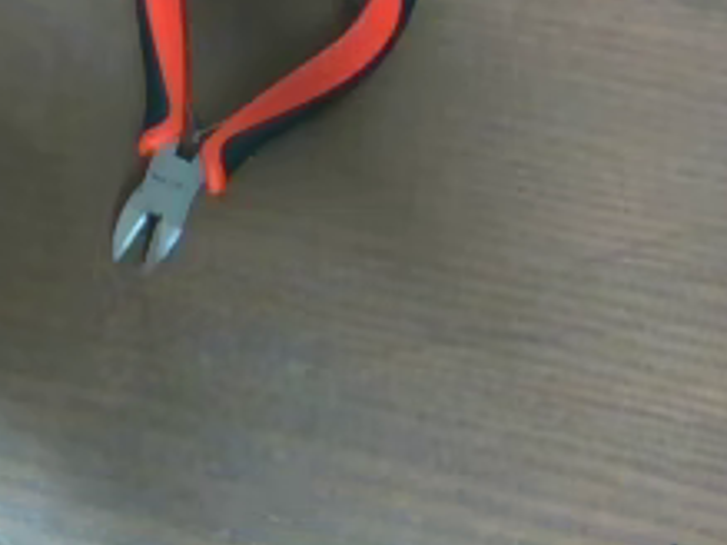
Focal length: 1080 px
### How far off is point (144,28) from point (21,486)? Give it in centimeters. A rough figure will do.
12 cm

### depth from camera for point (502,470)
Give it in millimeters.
280 mm

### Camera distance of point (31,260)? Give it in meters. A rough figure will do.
0.26 m

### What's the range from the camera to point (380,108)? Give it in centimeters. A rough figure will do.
29 cm

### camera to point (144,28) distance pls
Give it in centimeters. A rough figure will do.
27 cm

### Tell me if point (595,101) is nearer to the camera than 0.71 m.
yes

